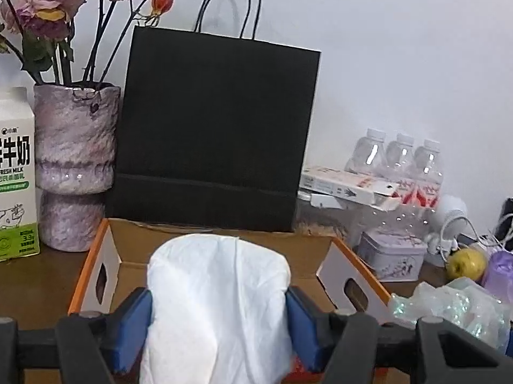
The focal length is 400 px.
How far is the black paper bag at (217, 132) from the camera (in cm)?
53.5
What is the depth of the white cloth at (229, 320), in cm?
13.7
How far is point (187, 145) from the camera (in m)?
0.53
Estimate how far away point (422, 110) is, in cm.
65.3
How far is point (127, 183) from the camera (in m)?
0.54
